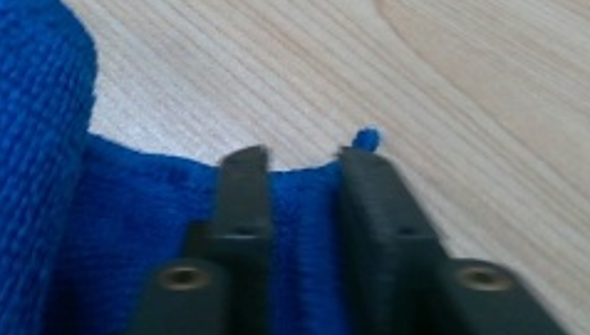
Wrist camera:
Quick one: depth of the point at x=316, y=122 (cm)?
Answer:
12.5 centimetres or so.
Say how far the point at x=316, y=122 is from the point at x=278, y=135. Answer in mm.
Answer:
It's about 9 millimetres.
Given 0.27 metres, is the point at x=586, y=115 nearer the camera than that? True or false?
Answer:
True.
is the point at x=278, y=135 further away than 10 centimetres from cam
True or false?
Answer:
True.
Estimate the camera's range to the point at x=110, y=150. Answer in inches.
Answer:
The camera is 3.9 inches from the point at x=110, y=150.
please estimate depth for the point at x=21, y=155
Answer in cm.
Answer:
The camera is 7.2 centimetres from the point at x=21, y=155.
